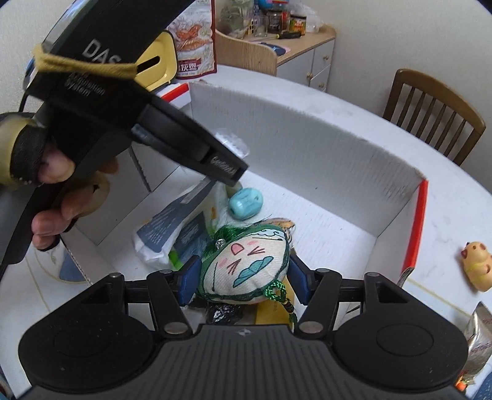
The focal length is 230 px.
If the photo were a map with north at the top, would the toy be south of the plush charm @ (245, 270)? No
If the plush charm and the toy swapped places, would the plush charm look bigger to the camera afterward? No
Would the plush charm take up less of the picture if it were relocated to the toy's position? Yes
